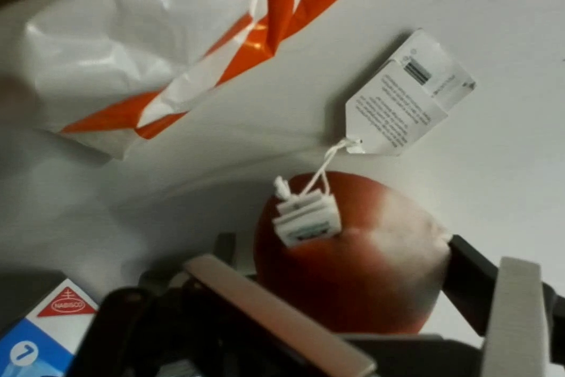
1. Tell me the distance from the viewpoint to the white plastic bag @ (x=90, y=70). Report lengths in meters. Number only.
0.088
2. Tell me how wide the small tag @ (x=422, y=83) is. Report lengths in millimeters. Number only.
32
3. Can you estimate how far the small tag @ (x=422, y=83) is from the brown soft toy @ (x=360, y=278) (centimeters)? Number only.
8.2
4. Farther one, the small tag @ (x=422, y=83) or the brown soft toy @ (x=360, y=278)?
small tag
